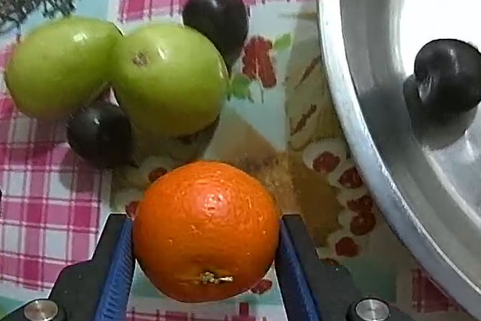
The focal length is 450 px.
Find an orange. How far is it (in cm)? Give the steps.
Position in the image: (208, 221)
Opposite edges: (132, 231), (278, 231)
Size in the image = 278 - 132 = 146 px
Physical size ≈ 3.7 cm
Depth = focal length · physical size / size in the image = 450 · 3.7 / 146 = 11.4 cm
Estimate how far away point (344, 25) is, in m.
0.140
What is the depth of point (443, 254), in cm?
10.9
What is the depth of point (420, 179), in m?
0.135
